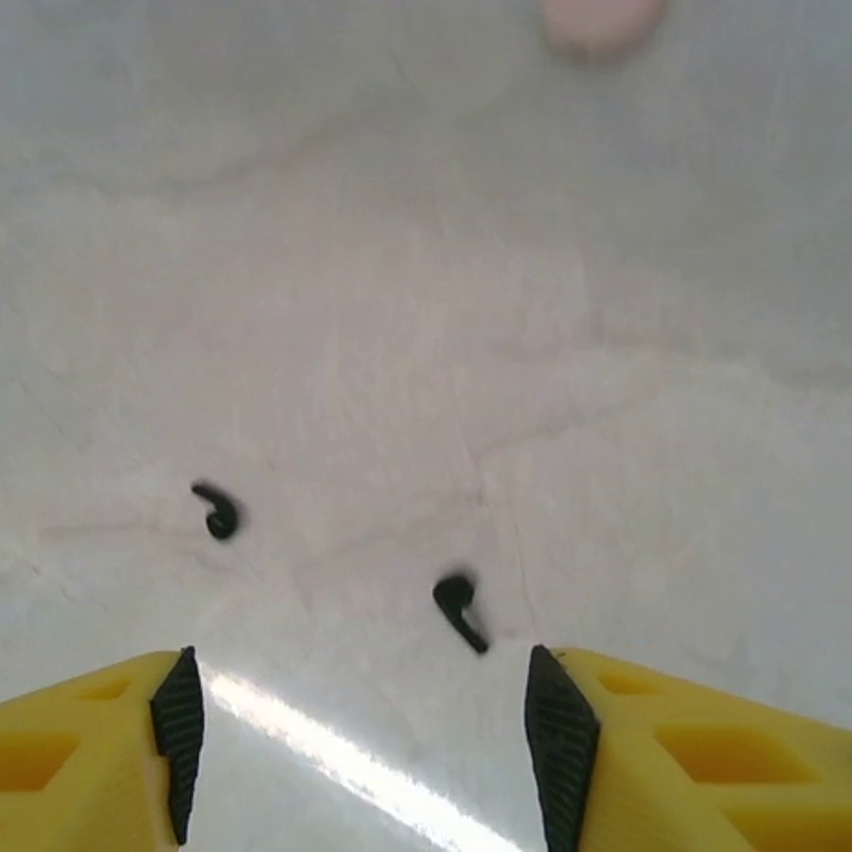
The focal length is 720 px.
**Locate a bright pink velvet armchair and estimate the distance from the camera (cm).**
bright pink velvet armchair not found

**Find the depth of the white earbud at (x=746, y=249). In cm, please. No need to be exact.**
not in frame

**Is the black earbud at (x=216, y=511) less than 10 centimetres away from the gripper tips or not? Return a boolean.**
false

